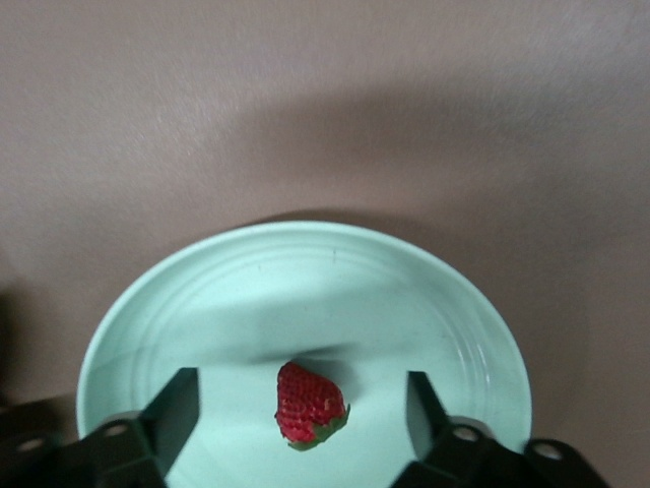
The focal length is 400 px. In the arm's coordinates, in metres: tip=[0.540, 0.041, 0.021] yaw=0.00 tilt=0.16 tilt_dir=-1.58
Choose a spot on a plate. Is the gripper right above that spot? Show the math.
Plate: at (234, 397)
Spot straight below the gripper: (304, 387)
Error right in the image ≈ -0.036 m
Error up in the image ≈ -0.016 m
Image right, in the arm's axes = (cos(yaw), sin(yaw)) = (cos(0.00), sin(0.00)) = (1.000, 0.000)
Image up, in the arm's axes = (-sin(yaw), cos(yaw)) = (0.000, 1.000)
Move = error right × image right + error up × image up = -0.036 × (1.000, 0.000) + (-0.016) × (0.000, 1.000) = (-0.036, -0.016) m
New position = tip + move = (0.540, 0.041) + (-0.036, -0.016) = (0.504, 0.025) m
Distance to move = √((-0.036)² + (-0.016)²) = 0.039 m
Lined up (within 0.02 m)? 0.039 ≥ 0.02, so no
